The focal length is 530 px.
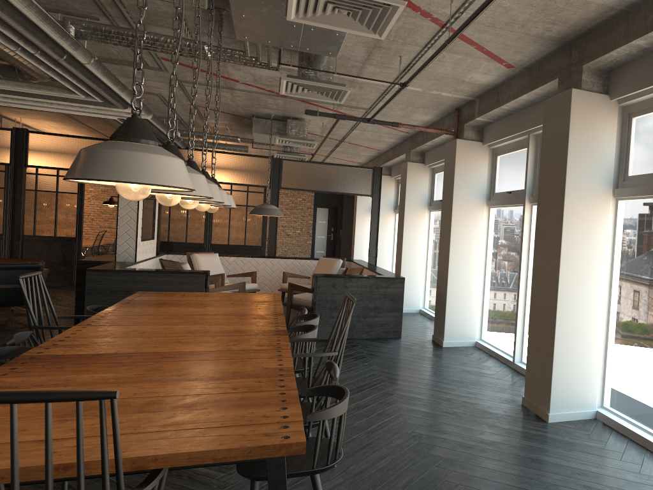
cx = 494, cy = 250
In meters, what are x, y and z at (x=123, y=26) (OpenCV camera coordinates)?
(-3.28, -1.97, 4.67)

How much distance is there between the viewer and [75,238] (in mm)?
10002

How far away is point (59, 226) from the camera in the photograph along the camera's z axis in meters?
9.92

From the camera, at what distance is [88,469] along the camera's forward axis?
144cm

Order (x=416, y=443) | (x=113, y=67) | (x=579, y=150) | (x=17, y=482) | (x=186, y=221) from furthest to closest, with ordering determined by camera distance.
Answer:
(x=186, y=221), (x=113, y=67), (x=579, y=150), (x=416, y=443), (x=17, y=482)

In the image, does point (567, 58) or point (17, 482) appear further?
point (567, 58)

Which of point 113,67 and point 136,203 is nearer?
point 113,67

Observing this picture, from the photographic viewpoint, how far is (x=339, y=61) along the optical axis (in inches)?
208

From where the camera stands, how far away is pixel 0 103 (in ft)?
21.6

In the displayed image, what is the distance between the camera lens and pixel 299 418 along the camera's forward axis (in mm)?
1847

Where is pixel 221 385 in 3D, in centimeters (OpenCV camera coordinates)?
(-111, 55, 216)

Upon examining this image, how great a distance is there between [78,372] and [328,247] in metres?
16.1

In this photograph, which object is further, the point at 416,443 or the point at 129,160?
the point at 416,443

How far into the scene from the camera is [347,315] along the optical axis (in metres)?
3.41

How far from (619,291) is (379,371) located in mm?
2615

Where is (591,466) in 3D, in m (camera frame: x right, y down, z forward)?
(0.64, 1.42, 3.48)

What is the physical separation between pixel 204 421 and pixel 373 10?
237 cm

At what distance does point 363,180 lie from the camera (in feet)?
36.2

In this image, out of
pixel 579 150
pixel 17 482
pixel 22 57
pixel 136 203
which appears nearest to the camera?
pixel 17 482

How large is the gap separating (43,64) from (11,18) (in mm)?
1496

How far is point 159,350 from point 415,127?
458cm

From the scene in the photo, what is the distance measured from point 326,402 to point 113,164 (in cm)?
136

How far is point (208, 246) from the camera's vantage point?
10.9 m
